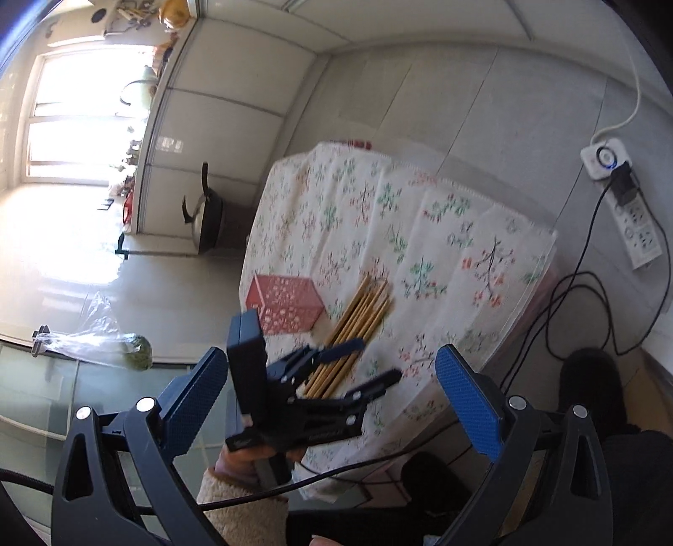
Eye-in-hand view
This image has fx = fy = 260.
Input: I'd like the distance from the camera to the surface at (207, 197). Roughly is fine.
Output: I'd say 1009 mm.
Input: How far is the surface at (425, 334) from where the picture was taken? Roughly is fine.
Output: Roughly 248 mm.
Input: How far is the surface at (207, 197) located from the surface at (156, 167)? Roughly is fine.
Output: It comes to 392 mm.
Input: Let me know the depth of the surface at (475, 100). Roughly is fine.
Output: Around 430 mm.
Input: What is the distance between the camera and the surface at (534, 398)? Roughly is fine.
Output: The depth is 315 mm.
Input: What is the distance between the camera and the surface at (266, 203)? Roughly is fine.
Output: I'd estimate 644 mm.
